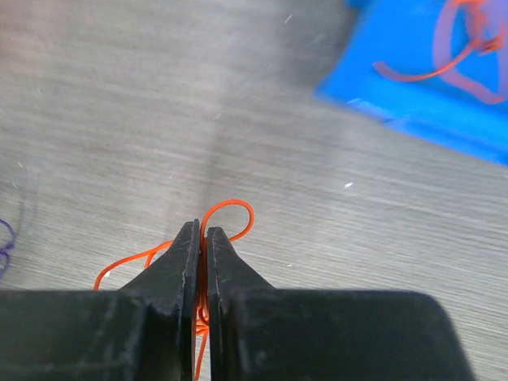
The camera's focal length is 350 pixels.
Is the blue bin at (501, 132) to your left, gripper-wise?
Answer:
No.
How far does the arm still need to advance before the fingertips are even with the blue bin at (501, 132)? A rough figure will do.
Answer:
4 cm.
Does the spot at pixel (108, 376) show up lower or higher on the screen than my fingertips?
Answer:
Lower.
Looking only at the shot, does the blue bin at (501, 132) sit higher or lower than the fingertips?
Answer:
Higher.
